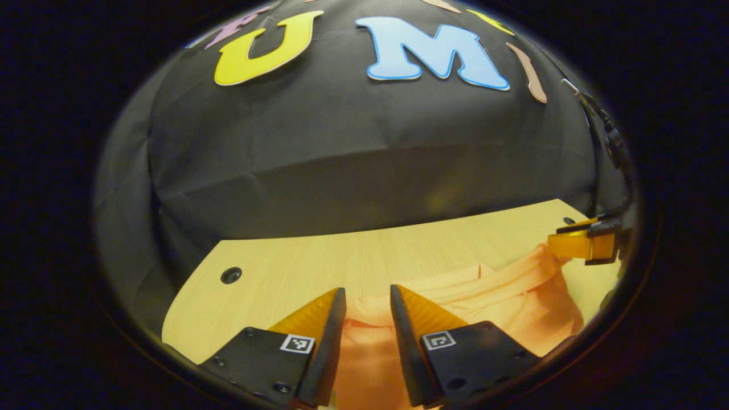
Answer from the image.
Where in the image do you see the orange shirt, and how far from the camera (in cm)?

(501, 302), 15.5 cm

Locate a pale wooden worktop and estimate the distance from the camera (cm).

(273, 267), 29.5 cm

